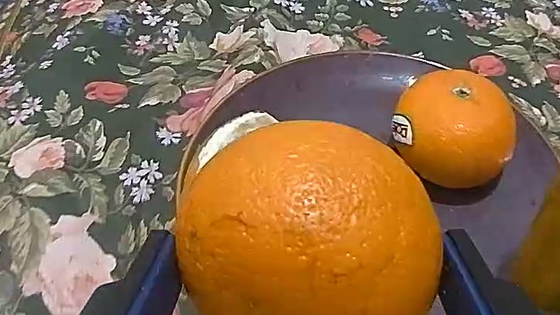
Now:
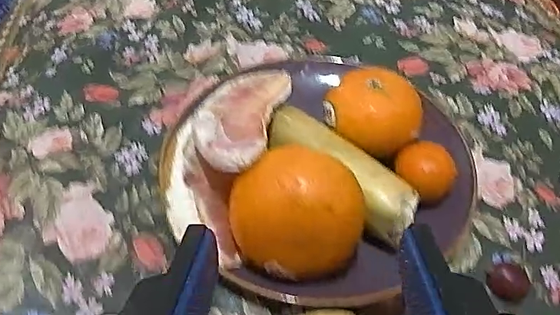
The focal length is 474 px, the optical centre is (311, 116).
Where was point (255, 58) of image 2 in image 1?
[298, 50]
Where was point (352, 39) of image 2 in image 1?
[414, 30]
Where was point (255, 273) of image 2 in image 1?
out of view
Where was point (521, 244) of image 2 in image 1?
out of view
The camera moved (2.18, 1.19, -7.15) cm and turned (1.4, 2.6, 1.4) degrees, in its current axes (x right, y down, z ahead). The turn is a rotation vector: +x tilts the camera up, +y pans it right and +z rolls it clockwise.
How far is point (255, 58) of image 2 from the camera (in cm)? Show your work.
Same point in image 1: (298, 50)
Lens distortion: small
Corrected for the turn = (298, 50) rotated by (-1.4, -2.6, -1.4) degrees = (275, 62)
Shift in x = 275 - 255 = 20 px
Pixels from centre = 275 - 311 = -36 px
Depth = (focal length * move right - pixels from centre * move ahead) / shift = (474 * 2.18 - (-36) * (-7.15)) / 20 = (1033.32 - 257.4) / 20 = 775.92 / 20 = 38.8 cm
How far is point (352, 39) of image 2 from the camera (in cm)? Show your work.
Same point in image 1: (414, 30)
Lens distortion: small
Corrected for the turn = (414, 30) rotated by (-1.4, -2.6, -1.4) degrees = (389, 40)
Shift in x = 389 - 352 = 37 px
Pixels from centre = 389 - 311 = 78 px
Depth = (focal length * move right - pixels from centre * move ahead) / shift = (474 * 2.18 - 78 * (-7.15)) / 37 = (1033.32 - (-557.7)) / 37 = 1591.02 / 37 = 43.0 cm
